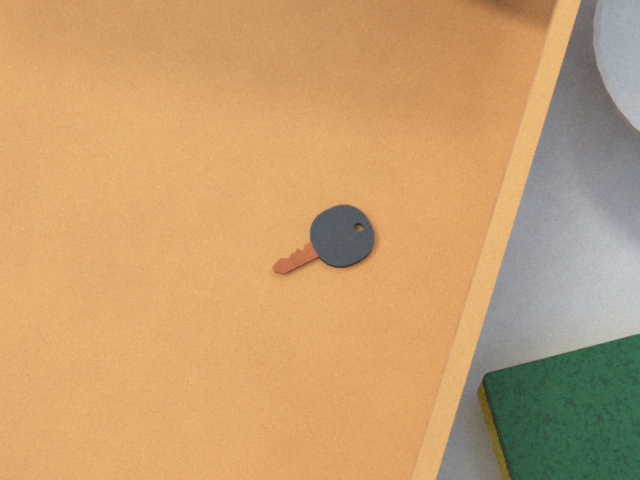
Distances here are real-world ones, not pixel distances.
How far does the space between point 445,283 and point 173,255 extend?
11.8cm

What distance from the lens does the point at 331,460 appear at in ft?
2.186

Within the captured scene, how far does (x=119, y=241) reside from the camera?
2.281 feet

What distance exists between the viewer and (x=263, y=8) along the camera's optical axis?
730 millimetres

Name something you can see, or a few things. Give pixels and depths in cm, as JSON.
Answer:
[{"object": "key", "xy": [333, 240], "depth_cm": 69.3}]

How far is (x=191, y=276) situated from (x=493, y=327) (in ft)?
0.433

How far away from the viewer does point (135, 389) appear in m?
0.675

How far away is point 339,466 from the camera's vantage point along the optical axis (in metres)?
0.665

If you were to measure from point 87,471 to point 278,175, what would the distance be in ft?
0.501

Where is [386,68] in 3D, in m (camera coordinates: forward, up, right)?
(0.721, 0.077, 0.030)

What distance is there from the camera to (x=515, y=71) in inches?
28.37

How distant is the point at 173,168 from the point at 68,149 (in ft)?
0.156

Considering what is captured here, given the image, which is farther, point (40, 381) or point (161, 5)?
point (161, 5)

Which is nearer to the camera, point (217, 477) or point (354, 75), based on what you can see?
point (217, 477)

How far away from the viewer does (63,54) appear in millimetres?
722

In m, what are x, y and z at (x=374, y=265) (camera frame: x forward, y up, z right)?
(0.692, -0.011, 0.024)

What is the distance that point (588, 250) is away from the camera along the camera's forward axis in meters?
0.698
